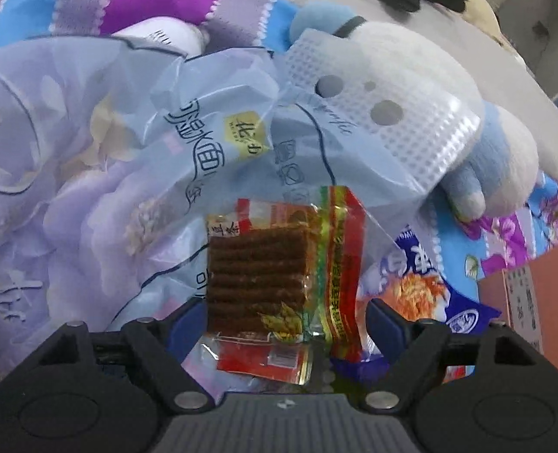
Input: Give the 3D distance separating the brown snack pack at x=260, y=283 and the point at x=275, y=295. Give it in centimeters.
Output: 0.9 centimeters
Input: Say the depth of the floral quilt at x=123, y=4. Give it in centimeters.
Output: 17.3 centimeters
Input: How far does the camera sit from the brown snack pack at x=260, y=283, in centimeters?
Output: 14.7 centimeters
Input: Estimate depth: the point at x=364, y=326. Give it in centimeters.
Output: 14.6 centimeters
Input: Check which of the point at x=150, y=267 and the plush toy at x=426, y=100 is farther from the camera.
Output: the plush toy at x=426, y=100
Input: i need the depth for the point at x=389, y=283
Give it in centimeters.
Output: 18.6 centimeters
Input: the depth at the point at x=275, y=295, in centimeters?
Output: 14.4 centimeters
